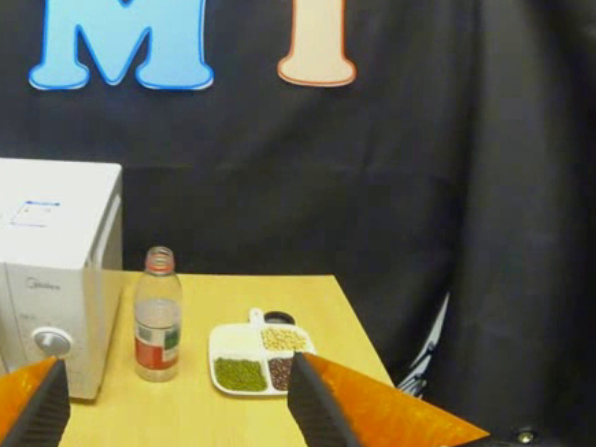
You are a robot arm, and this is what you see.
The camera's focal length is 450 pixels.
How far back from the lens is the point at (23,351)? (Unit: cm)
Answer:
About 39.4 cm.
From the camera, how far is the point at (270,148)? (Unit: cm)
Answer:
It's about 86.5 cm away.
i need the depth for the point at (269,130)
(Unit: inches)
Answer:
Approximately 33.4 in.
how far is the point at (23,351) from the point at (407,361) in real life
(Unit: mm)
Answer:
~1117 mm
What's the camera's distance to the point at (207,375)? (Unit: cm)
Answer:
Close to 57.7 cm.
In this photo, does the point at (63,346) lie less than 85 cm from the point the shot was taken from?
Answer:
Yes
